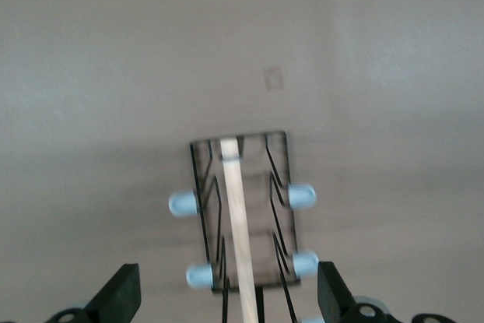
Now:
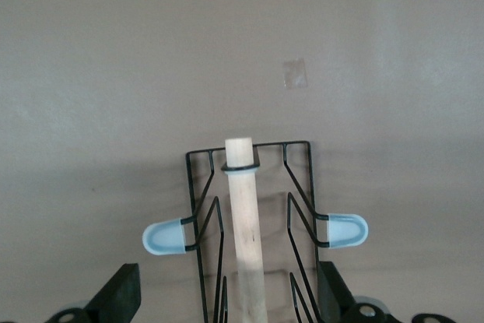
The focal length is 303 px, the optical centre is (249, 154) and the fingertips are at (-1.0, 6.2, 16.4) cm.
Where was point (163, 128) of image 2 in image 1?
[171, 123]
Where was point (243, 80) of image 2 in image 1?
[233, 84]
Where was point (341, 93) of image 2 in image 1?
[309, 93]
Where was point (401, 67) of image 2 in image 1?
[355, 70]
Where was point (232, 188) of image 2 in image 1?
[225, 170]
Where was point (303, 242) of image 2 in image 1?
[282, 210]
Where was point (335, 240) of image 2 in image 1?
[294, 203]
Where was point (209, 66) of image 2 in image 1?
[205, 73]
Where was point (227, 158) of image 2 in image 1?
[222, 151]
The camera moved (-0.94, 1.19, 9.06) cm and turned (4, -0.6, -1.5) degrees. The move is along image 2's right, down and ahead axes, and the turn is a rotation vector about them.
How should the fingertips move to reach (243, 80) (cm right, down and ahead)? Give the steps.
In image 1: (233, 84)
Lens distortion: small
Without the rotation = (233, 84) rotated by (-4, 0.6, 1.5) degrees = (238, 106)
Disparity in y = 106 - 80 = 26 px
Pixels from centre = 106 - 154 = -48 px
Depth = (focal length * move down - pixels from centre * move ahead) / disparity = (303 * 1.19 - (-48) * 9.06) / 26 = (360.57 - (-434.88)) / 26 = 795.45 / 26 = 30.6 cm
Right of the camera = (x - centre x) * depth / focal length = (243 - 249) * 30.6 / 303 = -0.6 cm
Down from the camera = (y - centre y) * depth / focal length = (80 - 154) * 30.6 / 303 = -7.5 cm
Offset = (right, down, depth) - fingertips = (-0.6, -7.5, 30.6) - (-1.0, 6.2, 16.4) = (0.4, -13.7, 14.2) cm
Between the fingers? no
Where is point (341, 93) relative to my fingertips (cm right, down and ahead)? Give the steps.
In image 1: (309, 93)
Lens distortion: small
Without the rotation = (309, 93) rotated by (-4, 0.6, 1.5) degrees = (313, 116)
Disparity in x = 313 - 341 = -28 px
Pixels from centre = 313 - 249 = 64 px
Depth = (focal length * move right - pixels from centre * move ahead) / disparity = (303 * (-0.94) - 64 * 9.06) / (-28) = (-284.82 - 579.84) / (-28) = -864.66 / (-28) = 30.9 cm
Right of the camera = (x - centre x) * depth / focal length = (341 - 249) * 30.9 / 303 = 9.4 cm
Down from the camera = (y - centre y) * depth / focal length = (93 - 154) * 30.9 / 303 = -6.2 cm
Offset = (right, down, depth) - fingertips = (9.4, -6.2, 30.9) - (-1.0, 6.2, 16.4) = (10.4, -12.4, 14.5) cm
Between the fingers? no
